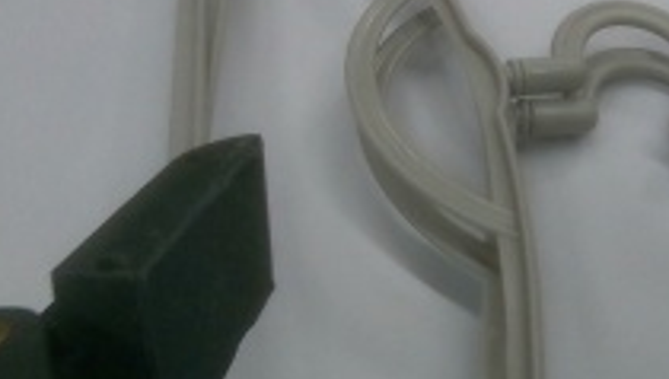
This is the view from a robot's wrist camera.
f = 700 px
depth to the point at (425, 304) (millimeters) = 205
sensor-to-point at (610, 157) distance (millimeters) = 227
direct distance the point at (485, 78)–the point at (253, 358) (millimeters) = 115
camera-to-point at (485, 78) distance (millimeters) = 231
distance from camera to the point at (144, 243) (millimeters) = 75
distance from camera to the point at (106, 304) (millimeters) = 71
